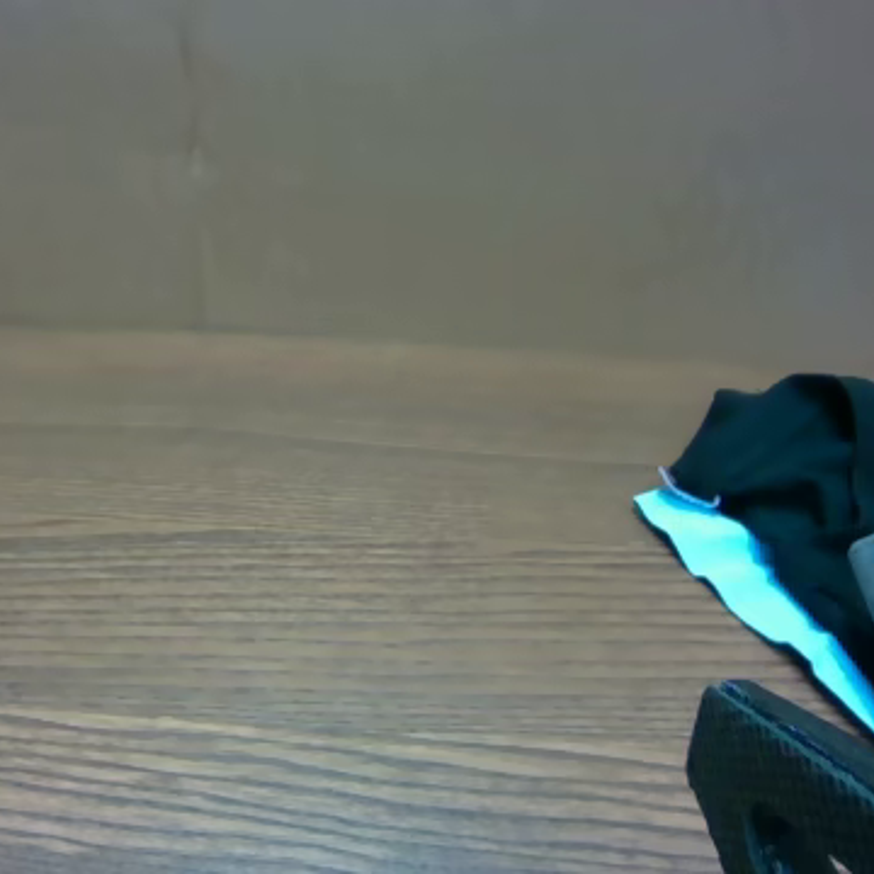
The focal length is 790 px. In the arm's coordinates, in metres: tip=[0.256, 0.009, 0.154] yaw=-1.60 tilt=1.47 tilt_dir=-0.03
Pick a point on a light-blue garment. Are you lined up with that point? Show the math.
Light-blue garment: at (717, 547)
Where the gripper would land if lowered straight down: below the image
Offset right in the image ≈ 0.201 m
Offset up in the image ≈ 0.248 m
Image right, in the arm's axes = (cos(yaw), sin(yaw)) = (cos(-1.60), sin(-1.60)) = (-0.029, -1.000)
Image up, in the arm's axes = (-sin(yaw), cos(yaw)) = (1.000, -0.029)
Move = offset right * image right + offset up * image up = 0.201 * (-0.029, -1.000) + 0.248 * (1.000, -0.029) = (0.242, -0.208) m
New position = tip + move = (0.256, 0.009) + (0.242, -0.208) = (0.498, -0.199) m
Distance to move = sqrt(0.242^2 + (-0.208)^2) = 0.319 m
Lined up (within 0.02 m)? 0.319 >= 0.02, so no
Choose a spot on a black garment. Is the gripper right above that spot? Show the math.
Black garment: at (836, 457)
Where the gripper would land if lowered straight down: below the image
Offset right in the image ≈ 0.254 m
Offset up in the image ≈ 0.266 m
Image right, in the arm's axes = (cos(yaw), sin(yaw)) = (cos(-1.60), sin(-1.60)) = (-0.029, -1.000)
Image up, in the arm's axes = (-sin(yaw), cos(yaw)) = (1.000, -0.029)
Move = offset right * image right + offset up * image up = 0.254 * (-0.029, -1.000) + 0.266 * (1.000, -0.029) = (0.259, -0.262) m
New position = tip + move = (0.256, 0.009) + (0.259, -0.262) = (0.515, -0.253) m
Distance to move = sqrt(0.259^2 + (-0.262)^2) = 0.368 m
Lined up (within 0.02 m)? 0.368 >= 0.02, so no
